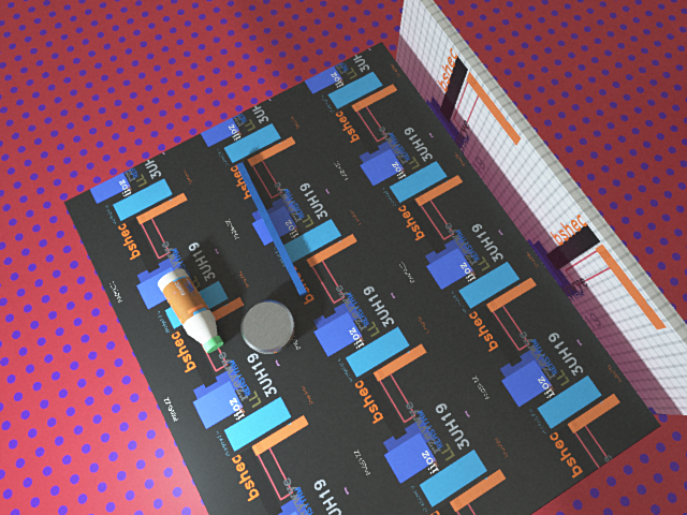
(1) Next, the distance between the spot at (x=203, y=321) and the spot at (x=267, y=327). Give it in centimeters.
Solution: approximately 10.2cm
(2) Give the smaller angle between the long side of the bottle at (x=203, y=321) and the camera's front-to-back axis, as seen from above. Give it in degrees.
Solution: approximately 34°
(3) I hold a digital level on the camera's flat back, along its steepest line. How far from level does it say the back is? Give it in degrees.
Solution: approximately 16°
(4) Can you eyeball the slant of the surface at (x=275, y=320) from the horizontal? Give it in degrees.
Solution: approximately 0°
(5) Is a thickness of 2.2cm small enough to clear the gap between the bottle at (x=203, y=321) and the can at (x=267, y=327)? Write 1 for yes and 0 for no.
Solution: 1
